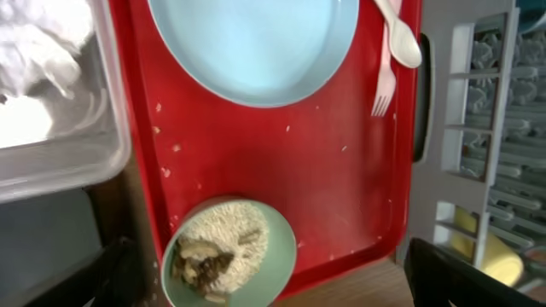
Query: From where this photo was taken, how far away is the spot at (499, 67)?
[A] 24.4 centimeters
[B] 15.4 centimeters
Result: A
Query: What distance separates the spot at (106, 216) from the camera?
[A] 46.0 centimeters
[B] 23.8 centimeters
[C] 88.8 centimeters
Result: B
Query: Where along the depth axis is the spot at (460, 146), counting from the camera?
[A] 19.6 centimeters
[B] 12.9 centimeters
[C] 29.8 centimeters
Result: C
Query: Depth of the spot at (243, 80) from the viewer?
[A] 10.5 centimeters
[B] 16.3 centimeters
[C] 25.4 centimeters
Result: C
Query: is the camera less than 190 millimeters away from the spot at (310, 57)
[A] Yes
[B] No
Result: B
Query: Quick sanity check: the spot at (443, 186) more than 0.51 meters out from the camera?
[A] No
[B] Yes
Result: A
